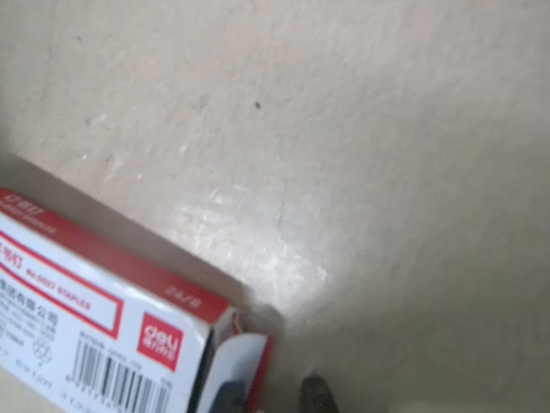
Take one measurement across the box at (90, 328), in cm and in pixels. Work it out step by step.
Physical size ≈ 4.2 cm
Endpoints: (43, 395), (141, 257)
Size in pixels = √((141 - 43)² + (395 - 257)²) = 169 px
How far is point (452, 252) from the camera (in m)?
0.083
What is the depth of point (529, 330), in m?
0.080
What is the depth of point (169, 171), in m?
0.105
